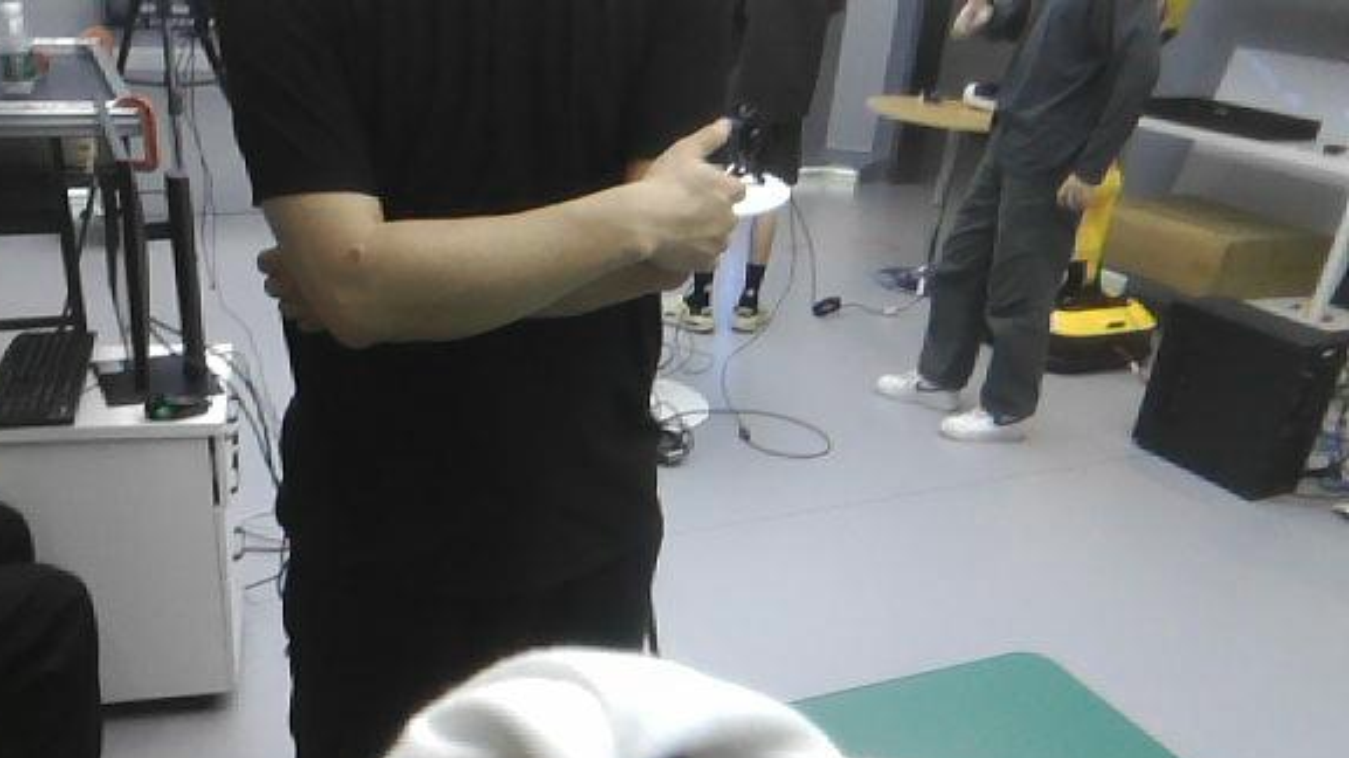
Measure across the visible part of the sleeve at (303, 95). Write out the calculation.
Real size ≈ 9.8 cm
Opposite edges: (231, 108), (351, 88)
Size in pixels = √((351 − 231)² + (108 − 88)²) = 122 px
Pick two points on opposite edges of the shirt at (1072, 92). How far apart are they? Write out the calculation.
Real size ≈ 42.2 cm
Opposite edges: (1001, 92), (1151, 92)
Size in pixels = 1151 − 1001 = 150 px
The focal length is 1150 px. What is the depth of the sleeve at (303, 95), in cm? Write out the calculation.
Depth = focal length × real size / size in pixels = 1150 × 9.8 / 122 = 92.4 cm
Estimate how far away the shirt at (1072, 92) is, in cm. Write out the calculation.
Depth = focal length × real size / size in pixels = 1150 × 42.2 / 150 = 323.5 cm
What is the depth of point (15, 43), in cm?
289.5
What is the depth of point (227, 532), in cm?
225.4
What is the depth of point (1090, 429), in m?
3.905
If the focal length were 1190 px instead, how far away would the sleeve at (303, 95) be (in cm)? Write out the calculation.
Depth = focal length × real size / size in pixels = 1190 × 9.8 / 122 = 95.6 cm
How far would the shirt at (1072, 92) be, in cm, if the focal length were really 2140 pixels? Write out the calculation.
Depth = focal length × real size / size in pixels = 2140 × 42.2 / 150 = 602.1 cm
